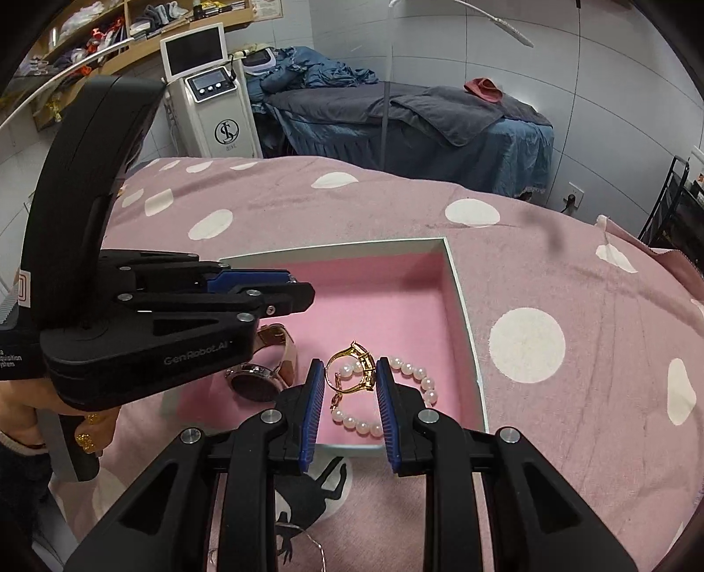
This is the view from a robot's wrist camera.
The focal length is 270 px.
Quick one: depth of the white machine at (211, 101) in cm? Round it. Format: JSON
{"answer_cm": 92}
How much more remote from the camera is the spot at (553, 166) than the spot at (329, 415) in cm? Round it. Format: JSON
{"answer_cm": 69}
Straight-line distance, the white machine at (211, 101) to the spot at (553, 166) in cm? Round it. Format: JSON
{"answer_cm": 163}
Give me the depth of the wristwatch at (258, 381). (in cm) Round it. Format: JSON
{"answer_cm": 16}
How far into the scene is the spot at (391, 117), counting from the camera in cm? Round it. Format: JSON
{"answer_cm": 65}
